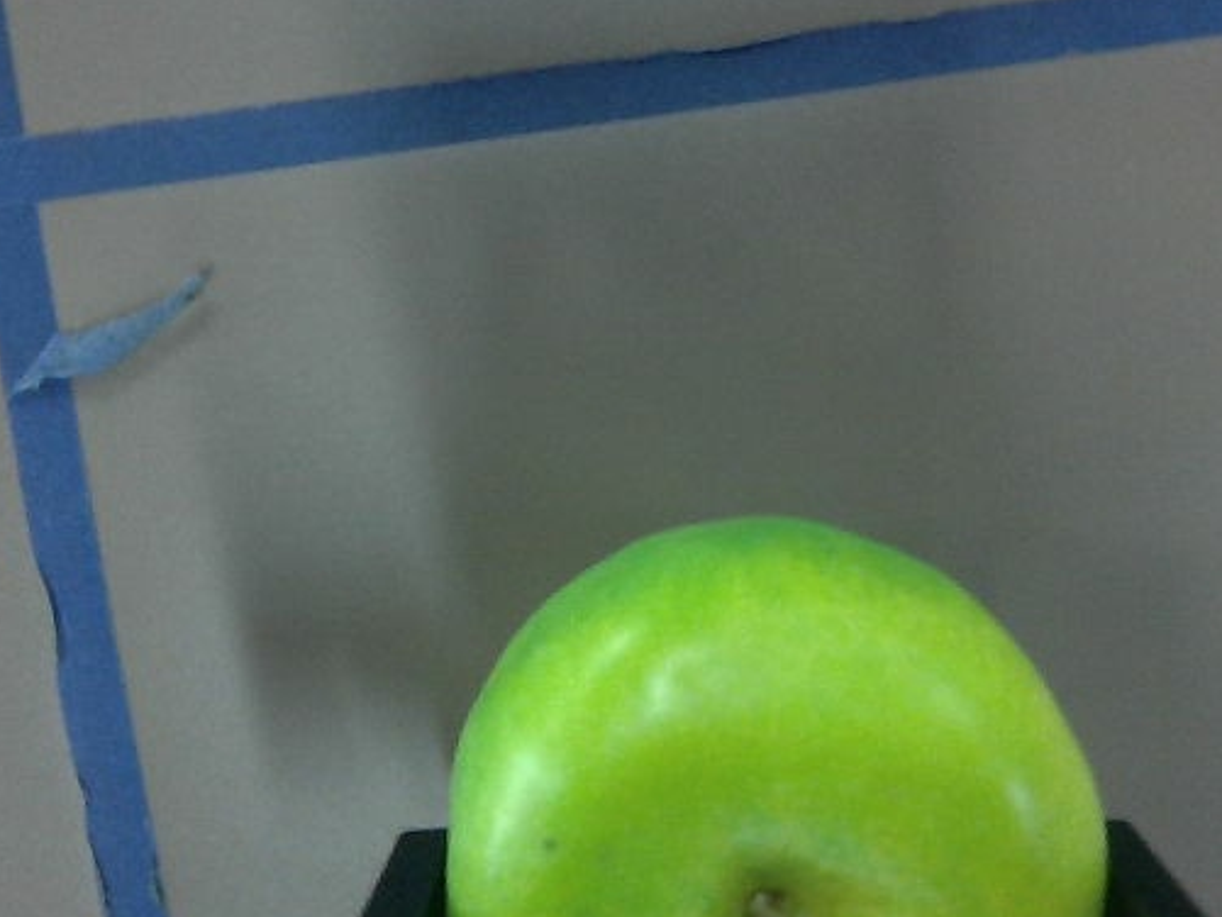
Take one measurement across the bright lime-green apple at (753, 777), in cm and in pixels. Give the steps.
Actual span ~ 7.9 cm
Edge pixels: (454, 777), (1091, 777)
Apparent span = 1091 - 454 = 637 px
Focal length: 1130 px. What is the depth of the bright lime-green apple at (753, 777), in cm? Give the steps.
Distance = focal length * actual span / apparent span = 1130 * 7.9 / 637 = 14.0 cm
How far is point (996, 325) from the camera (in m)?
0.189
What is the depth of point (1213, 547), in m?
0.191
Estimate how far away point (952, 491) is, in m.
0.188
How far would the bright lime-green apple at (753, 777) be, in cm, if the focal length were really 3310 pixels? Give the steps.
Distance = focal length * actual span / apparent span = 3310 * 7.9 / 637 = 41.1 cm
